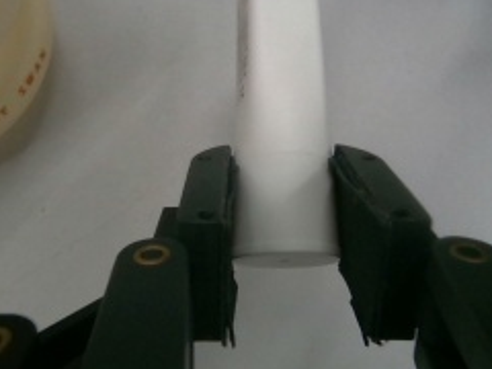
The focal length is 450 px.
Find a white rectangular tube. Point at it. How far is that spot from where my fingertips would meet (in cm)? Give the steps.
Where the fingertips would meet: at (274, 187), depth ≈ 11.4 cm
White rectangular tube: at (285, 212), depth ≈ 8.0 cm
Forward = object depth - fingertip depth = 8.0 - 11.4 = -3.4 cm
Right of the fingertips ≈ -0.1 cm
Down from the fingertips ≈ 0.2 cm
Total distance = √(forward² + right² + down²) = √((-3.4)² + (-0.1)² + 0.2²) = 3.4 cm
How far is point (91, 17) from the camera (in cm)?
17.6
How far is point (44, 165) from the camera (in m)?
0.154
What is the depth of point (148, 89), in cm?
16.9
